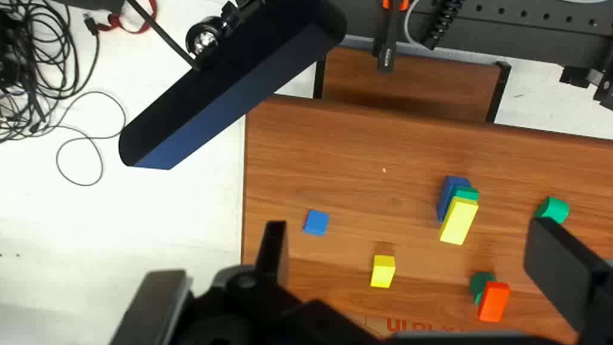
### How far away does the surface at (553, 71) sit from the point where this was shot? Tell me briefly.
Somewhere near 1246mm.

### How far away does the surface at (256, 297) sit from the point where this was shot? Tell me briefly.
Somewhere near 108mm.

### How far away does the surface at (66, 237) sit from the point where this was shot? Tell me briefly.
Somewhere near 1861mm.

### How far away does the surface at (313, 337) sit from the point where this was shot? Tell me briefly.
Somewhere near 85mm.

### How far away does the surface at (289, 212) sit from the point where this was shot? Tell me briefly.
Somewhere near 657mm.

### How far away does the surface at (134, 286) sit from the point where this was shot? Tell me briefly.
Somewhere near 1940mm.

